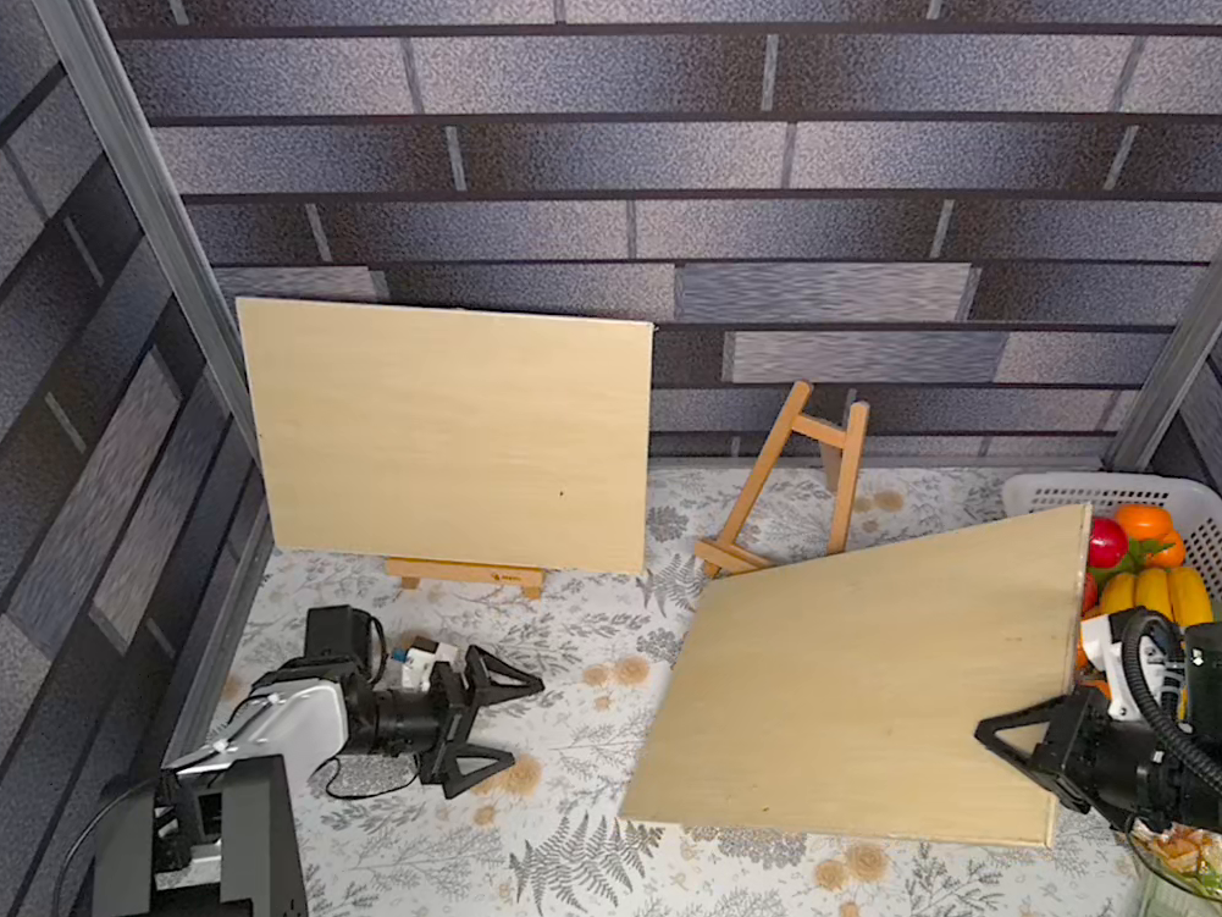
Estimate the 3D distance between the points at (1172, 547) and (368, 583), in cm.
96.9
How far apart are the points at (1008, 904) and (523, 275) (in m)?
0.860
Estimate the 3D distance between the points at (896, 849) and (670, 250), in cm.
70.1
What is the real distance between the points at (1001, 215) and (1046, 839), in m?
0.716
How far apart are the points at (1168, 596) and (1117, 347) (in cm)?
36.2
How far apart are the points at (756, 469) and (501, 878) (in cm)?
52.1
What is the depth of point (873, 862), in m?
0.884
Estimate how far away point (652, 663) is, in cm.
103.6
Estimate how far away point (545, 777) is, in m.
0.945
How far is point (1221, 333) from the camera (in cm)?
107.0
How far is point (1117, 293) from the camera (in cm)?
107.5
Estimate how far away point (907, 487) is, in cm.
121.7
